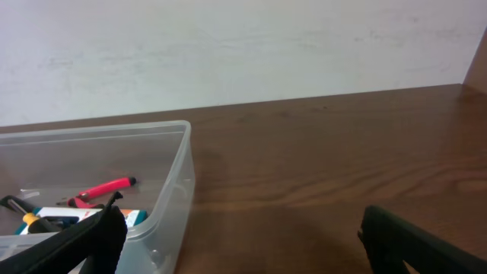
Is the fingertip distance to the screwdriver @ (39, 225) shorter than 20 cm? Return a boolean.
False

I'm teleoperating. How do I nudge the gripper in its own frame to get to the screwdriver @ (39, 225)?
Left by 21.3 cm; down by 12.2 cm; forward by 12.2 cm

